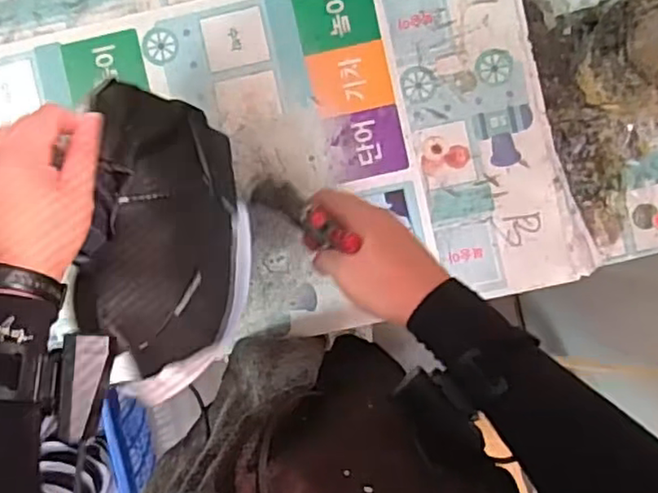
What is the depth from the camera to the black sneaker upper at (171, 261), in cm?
51.2
